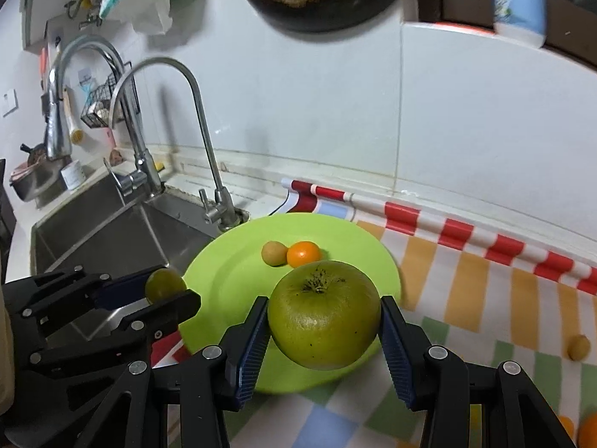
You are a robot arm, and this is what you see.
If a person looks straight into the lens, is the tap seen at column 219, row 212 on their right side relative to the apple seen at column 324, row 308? Yes
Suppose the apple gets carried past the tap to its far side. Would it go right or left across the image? Left
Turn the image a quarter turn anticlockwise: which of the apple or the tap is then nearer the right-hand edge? The apple
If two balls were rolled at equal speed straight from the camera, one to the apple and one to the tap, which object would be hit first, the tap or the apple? The apple
